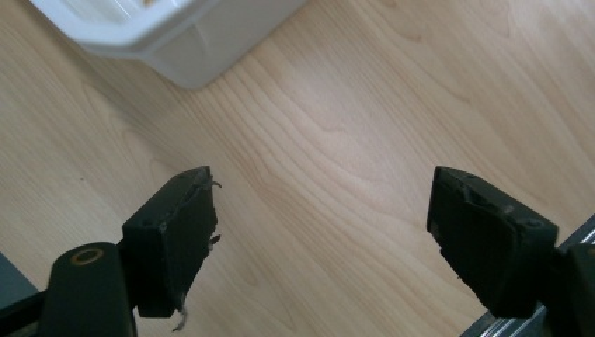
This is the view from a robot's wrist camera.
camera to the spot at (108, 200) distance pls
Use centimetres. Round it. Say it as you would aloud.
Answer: Twenty-three centimetres
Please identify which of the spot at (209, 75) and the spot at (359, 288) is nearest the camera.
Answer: The spot at (209, 75)
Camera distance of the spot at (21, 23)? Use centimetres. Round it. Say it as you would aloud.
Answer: Twenty-two centimetres
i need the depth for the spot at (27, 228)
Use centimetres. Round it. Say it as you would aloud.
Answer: Twenty-two centimetres
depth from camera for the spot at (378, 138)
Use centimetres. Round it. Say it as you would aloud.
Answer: Twenty-four centimetres
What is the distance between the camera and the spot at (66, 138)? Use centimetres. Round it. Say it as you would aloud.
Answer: Twenty-two centimetres
